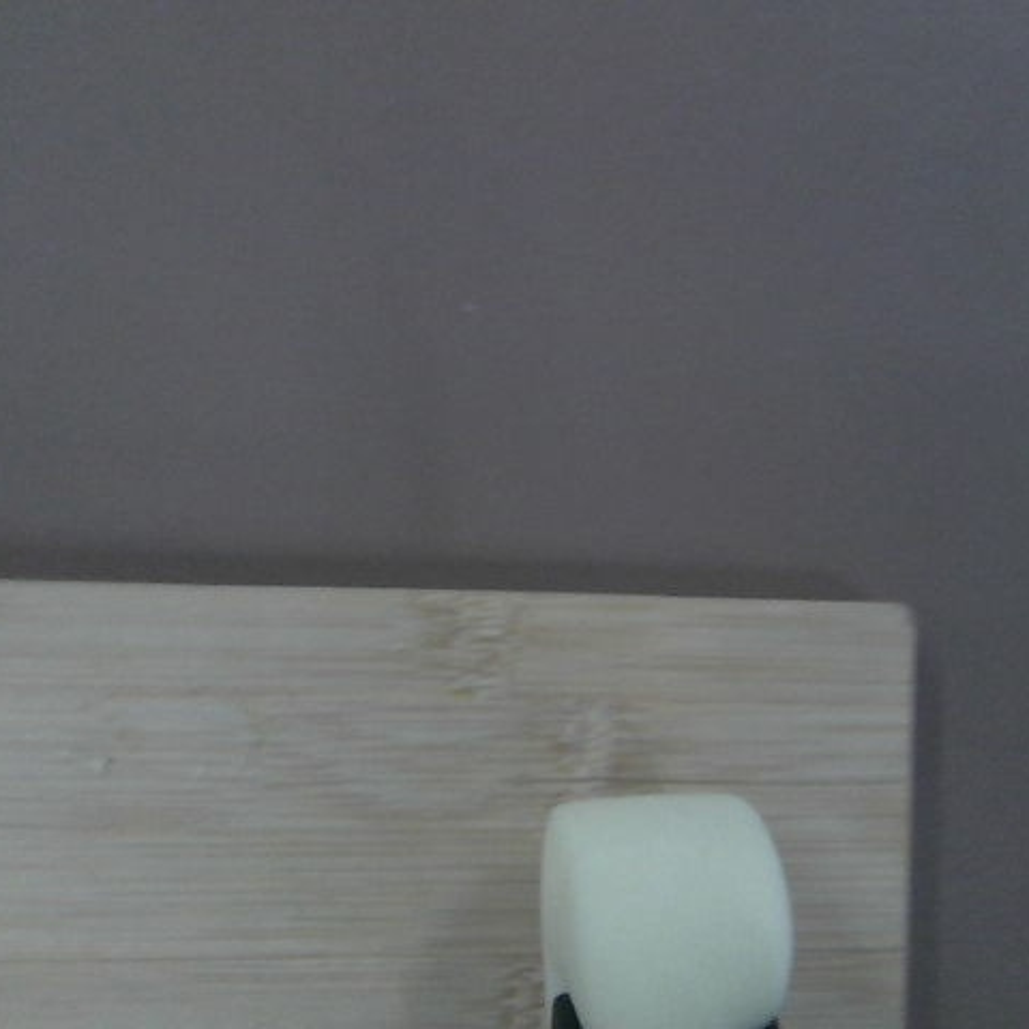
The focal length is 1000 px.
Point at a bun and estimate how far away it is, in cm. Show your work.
Location: (667, 912)
Edge pixels: (541, 911), (792, 911)
Size in the image = 792 - 541 = 251 px
Actual size ~ 3.6 cm
Distance = focal length * actual size / size in the image = 1000 * 3.6 / 251 = 14.3 cm
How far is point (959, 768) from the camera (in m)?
0.209
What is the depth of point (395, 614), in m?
0.184
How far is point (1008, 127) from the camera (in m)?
0.222
